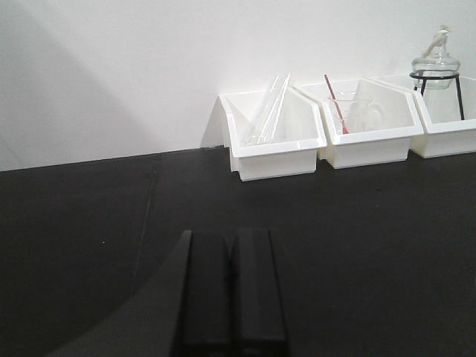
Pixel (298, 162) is 1 in above the table.
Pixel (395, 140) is 2 in above the table.
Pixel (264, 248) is 8 in above the table.
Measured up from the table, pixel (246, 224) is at 0 in.
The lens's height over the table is 11 in.
